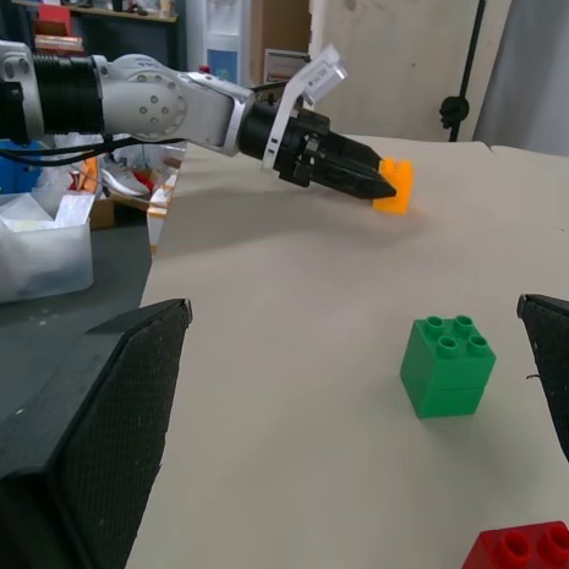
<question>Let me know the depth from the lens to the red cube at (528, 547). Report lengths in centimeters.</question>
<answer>about 13.8 centimeters</answer>
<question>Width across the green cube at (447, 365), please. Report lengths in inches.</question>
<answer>about 1.9 inches</answer>
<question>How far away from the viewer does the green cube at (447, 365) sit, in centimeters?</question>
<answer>about 22.2 centimeters</answer>
